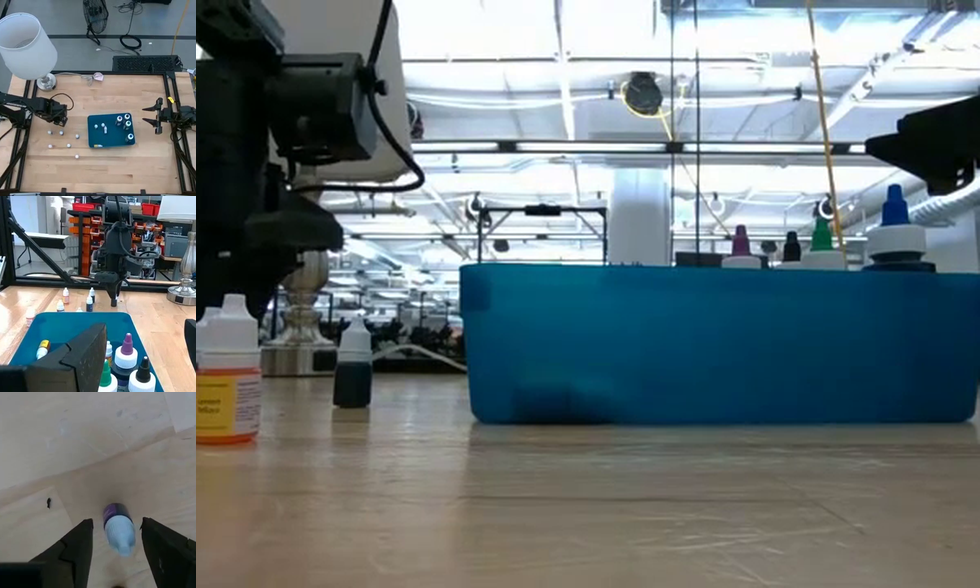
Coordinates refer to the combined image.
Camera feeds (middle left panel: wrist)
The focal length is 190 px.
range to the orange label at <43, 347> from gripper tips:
30.9 centimeters
